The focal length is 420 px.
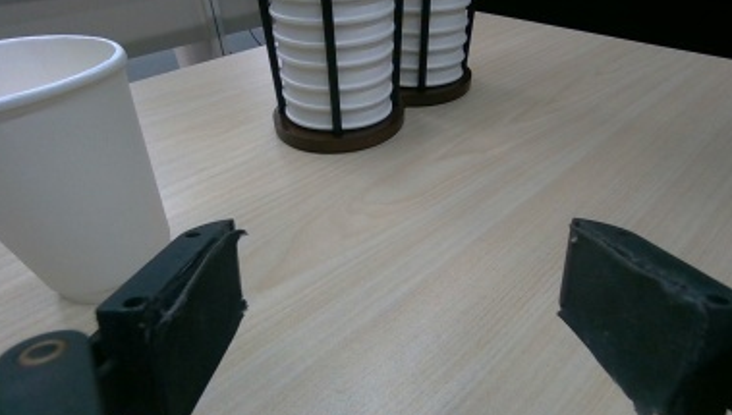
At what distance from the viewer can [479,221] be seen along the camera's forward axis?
0.799 feet

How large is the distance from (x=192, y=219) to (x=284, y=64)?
4.94 inches

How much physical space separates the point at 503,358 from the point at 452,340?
0.02 meters

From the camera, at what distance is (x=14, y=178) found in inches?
5.96

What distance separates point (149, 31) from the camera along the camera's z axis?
4.674 feet

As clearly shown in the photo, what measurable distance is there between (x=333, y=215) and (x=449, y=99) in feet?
0.58

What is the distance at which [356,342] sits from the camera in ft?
0.60

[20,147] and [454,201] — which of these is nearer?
[20,147]

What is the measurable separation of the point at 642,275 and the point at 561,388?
0.11 meters

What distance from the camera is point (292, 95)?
30.6 centimetres

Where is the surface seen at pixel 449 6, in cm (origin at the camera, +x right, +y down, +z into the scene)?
(6.5, -15.7, 32.7)

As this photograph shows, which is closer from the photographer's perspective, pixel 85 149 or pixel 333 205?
pixel 85 149

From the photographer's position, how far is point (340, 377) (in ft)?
0.56

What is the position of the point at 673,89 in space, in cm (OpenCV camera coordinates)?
(27.8, -10.7, 37.5)

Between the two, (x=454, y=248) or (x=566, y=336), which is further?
(x=454, y=248)

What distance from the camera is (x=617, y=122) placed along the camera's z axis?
0.33 m

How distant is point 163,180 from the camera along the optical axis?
28.9cm
